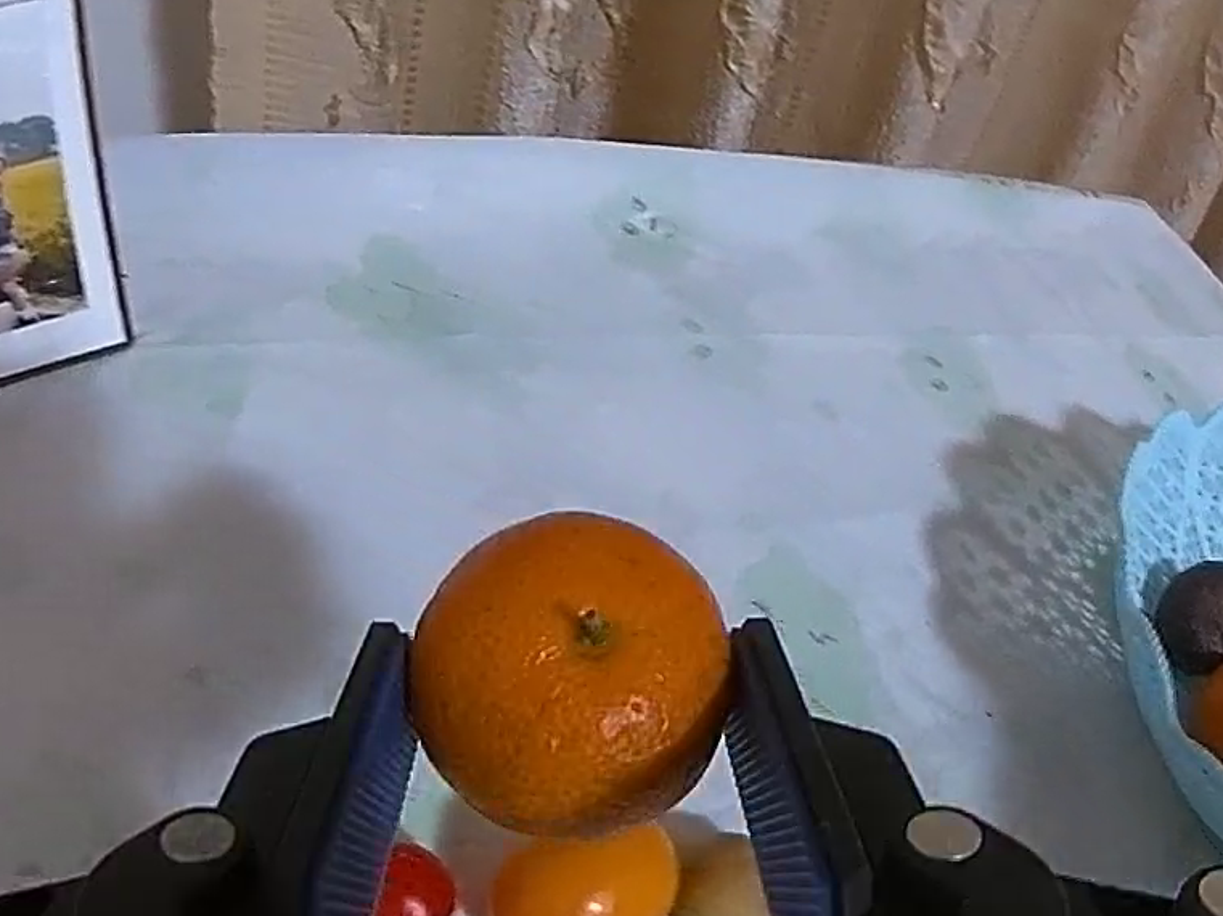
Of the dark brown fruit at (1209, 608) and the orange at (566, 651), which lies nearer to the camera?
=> The orange
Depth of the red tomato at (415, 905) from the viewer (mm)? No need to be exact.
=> 195 mm
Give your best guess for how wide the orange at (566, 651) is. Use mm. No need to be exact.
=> 37 mm
